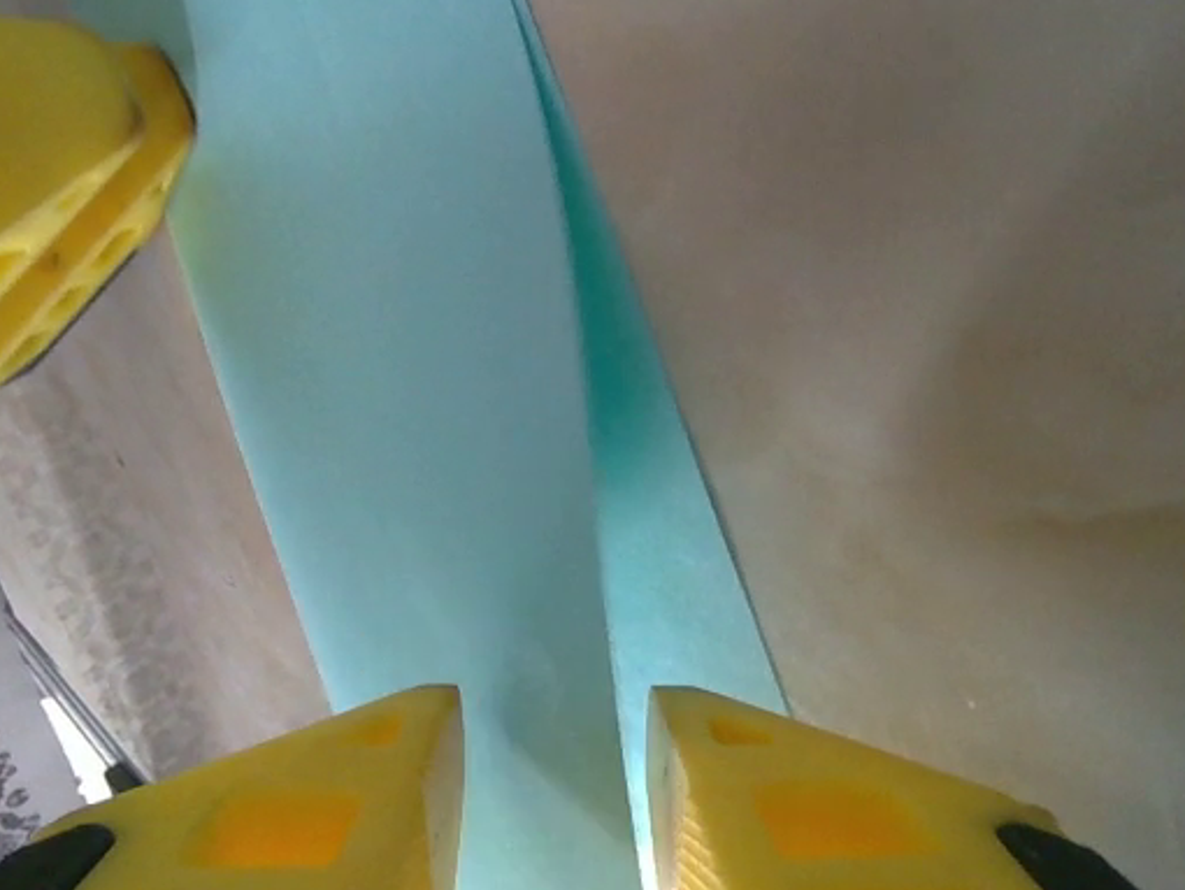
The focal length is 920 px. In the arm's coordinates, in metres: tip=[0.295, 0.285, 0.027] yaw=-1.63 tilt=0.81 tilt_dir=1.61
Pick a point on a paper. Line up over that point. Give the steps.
Paper: pixel (391, 333)
Going straight down, the gripper lands at: (662, 647)
Error right in the picture ≈ -0.047 m
Error up in the picture ≈ 0.023 m
Picture right, in the arm's axes = (cos(yaw), sin(yaw)) = (cos(-1.63), sin(-1.63)) = (-0.059, -0.998)
Picture up, in the arm's axes = (-sin(yaw), cos(yaw)) = (0.998, -0.059)
Move = error right · picture right + error up · picture up = -0.047 · (-0.059, -0.998) + 0.023 · (0.998, -0.059) = (0.026, 0.046) m
New position = tip + move = (0.295, 0.285) + (0.026, 0.046) = (0.321, 0.331) m
Distance to move = √(0.026² + 0.046²) = 0.053 m
Lined up already (within 0.02 m)? 0.053 ≥ 0.02, so no
